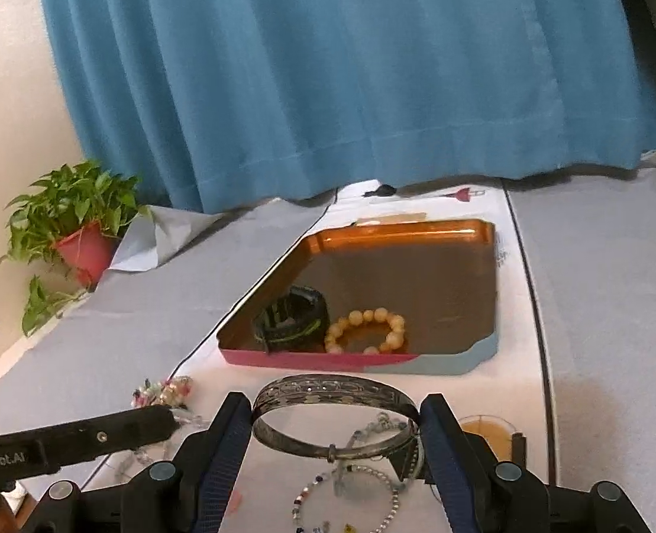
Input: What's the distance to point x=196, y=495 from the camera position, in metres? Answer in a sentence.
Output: The camera is 0.064 m from point x=196, y=495.
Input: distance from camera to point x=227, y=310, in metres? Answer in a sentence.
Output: Point x=227, y=310 sits about 0.422 m away.
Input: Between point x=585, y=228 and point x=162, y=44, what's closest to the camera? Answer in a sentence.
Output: The nearer one is point x=585, y=228.
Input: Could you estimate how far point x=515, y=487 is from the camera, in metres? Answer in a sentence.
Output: Point x=515, y=487 sits about 0.063 m away.
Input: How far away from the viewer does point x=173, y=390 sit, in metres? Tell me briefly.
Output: Close to 0.280 m.
